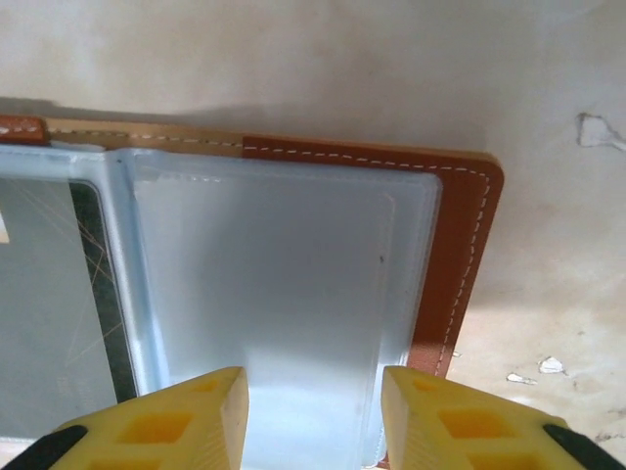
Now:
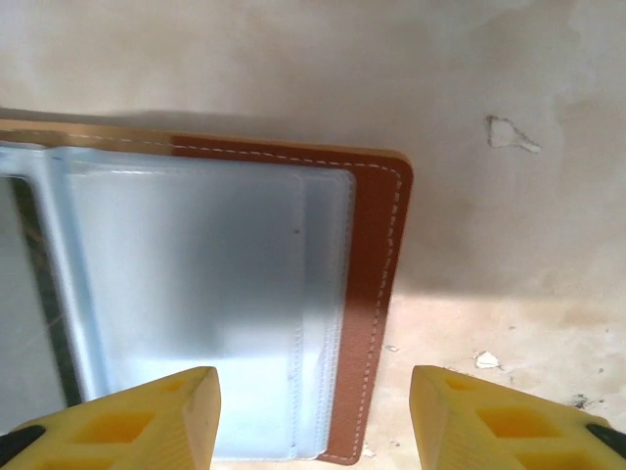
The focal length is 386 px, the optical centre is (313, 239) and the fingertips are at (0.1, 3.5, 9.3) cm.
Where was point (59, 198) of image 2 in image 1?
[120, 204]
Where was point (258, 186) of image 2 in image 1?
[337, 190]
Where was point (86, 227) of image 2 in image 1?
[149, 236]
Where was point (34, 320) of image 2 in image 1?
[90, 328]
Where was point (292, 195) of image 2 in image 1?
[375, 203]
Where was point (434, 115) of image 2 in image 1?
[523, 112]
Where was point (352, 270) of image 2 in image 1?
[429, 277]
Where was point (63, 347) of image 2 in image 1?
[119, 355]
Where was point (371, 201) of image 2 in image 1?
[456, 206]
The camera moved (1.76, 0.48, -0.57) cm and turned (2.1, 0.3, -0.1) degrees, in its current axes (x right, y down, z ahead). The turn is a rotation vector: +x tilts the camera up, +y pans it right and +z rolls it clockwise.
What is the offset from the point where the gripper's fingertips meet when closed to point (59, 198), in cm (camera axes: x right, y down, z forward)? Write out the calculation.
In image 1: (120, 204)
Lens distortion: small
Corrected for the turn = (120, 204) rotated by (-2.1, -0.3, 0.1) degrees = (118, 218)
Shift in x = 118 − 59 = 59 px
Pixels from centre = 118 − 313 = -195 px
Depth = (focal length × move right − pixels from centre × move ahead) ÷ shift = (386 × 1.76 − (-195) × (-0.57)) ÷ 59 = (679.36 − 111.15) ÷ 59 = 568.21 ÷ 59 = 9.6 cm
Right of the camera = (x − centre x) × depth ÷ focal length = (59 − 313) × 9.6 ÷ 386 = -6.3 cm
Down from the camera = (y − centre y) × depth ÷ focal length = (198 − 239) × 9.6 ÷ 386 = -1.0 cm
From the fingertips = (right, down, depth) − fingertips = (-6.3, -1.0, 9.6) − (0.1, 3.5, 9.3) = (-6.4, -4.5, 0.3) cm
Is that point where the fingertips would close? no
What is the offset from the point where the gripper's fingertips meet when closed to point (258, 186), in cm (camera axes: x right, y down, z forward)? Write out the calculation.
In image 1: (337, 190)
Lens distortion: small
Corrected for the turn = (337, 190) rotated by (-2.1, -0.3, 0.1) degrees = (335, 204)
Shift in x = 335 − 258 = 77 px
Pixels from centre = 335 − 313 = 22 px
Depth = (focal length × move right − pixels from centre × move ahead) ÷ shift = (386 × 1.76 − 22 × (-0.57)) ÷ 77 = (679.36 − (-12.54)) ÷ 77 = 691.9 ÷ 77 = 9.0 cm
Right of the camera = (x − centre x) × depth ÷ focal length = (258 − 313) × 9.0 ÷ 386 = -1.3 cm
Down from the camera = (y − centre y) × depth ÷ focal length = (186 − 239) × 9.0 ÷ 386 = -1.2 cm
From the fingertips = (right, down, depth) − fingertips = (-1.3, -1.2, 9.0) − (0.1, 3.5, 9.3) = (-1.4, -4.7, -0.3) cm
Is that point where the fingertips would close? no
